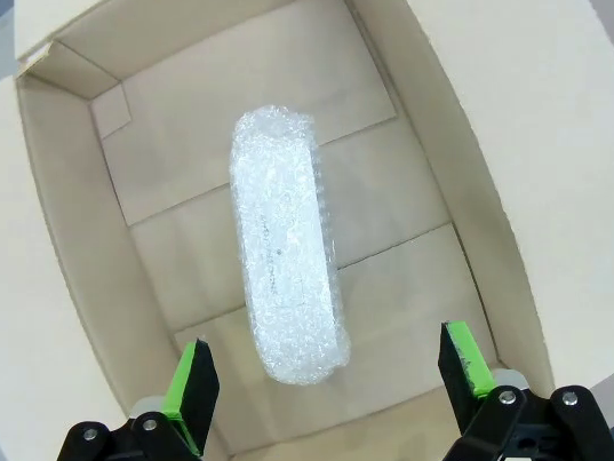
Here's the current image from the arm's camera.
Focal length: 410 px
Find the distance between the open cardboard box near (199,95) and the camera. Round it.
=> Somewhere near 32 cm.
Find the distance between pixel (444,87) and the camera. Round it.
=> Somewhere near 21 cm.
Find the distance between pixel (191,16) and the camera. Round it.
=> Somewhere near 28 cm.
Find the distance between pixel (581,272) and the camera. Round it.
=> Somewhere near 20 cm.
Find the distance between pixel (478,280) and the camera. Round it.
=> Somewhere near 30 cm.
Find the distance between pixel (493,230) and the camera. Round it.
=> Somewhere near 23 cm.
